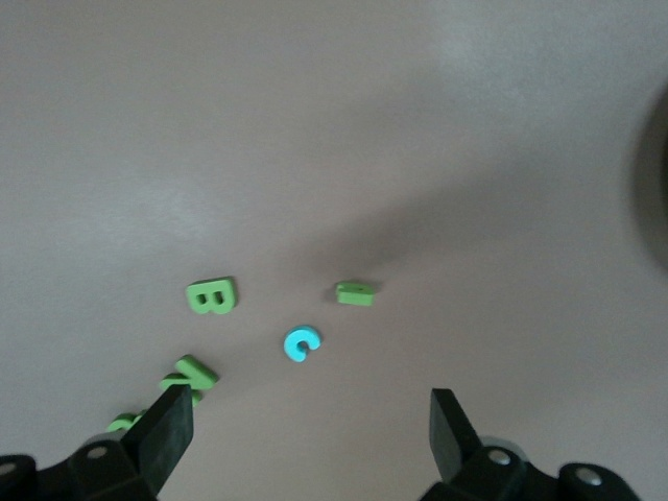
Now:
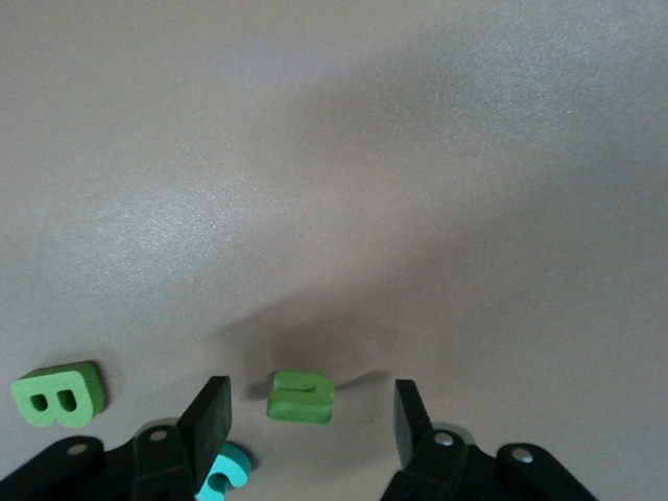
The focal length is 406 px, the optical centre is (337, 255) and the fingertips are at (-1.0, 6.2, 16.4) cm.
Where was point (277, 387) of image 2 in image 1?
[339, 288]
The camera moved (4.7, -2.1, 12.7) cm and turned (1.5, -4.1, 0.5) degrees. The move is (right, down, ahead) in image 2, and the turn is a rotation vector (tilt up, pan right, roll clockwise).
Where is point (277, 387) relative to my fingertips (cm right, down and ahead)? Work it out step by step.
In image 1: (339, 288)
Lens distortion: small
Without the rotation = (339, 288) rotated by (-1.5, 4.1, -0.5) degrees = (368, 299)
Shift in x = 368 - 277 = 91 px
Pixels from centre = 368 - 337 = 31 px
Depth = (focal length × move right - pixels from centre × move ahead) / shift = (406 × 4.7 - 31 × 12.7) / 91 = (1908.2 - 393.7) / 91 = 1514.5 / 91 = 16.6 cm
Right of the camera = (x - centre x) × depth / focal length = (277 - 337) × 16.6 / 406 = -2.5 cm
Down from the camera = (y - centre y) × depth / focal length = (387 - 255) × 16.6 / 406 = 5.4 cm
From the fingertips = (right, down, depth) - fingertips = (-2.5, 5.4, 16.6) - (-1.0, 6.2, 16.4) = (-1.5, -0.8, 0.2) cm
Between the fingers? yes
